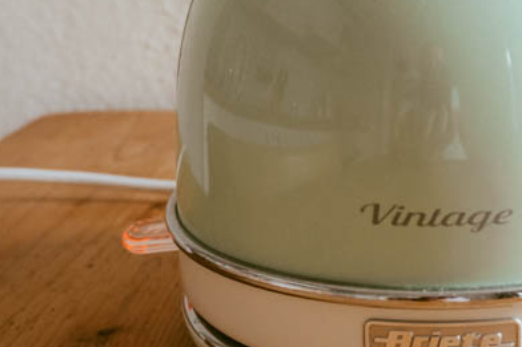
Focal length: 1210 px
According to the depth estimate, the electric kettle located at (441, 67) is 35 cm from the camera.
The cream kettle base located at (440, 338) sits 36 cm from the camera.
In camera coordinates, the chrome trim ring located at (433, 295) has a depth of 36 cm.
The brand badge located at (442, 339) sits 36 cm from the camera.
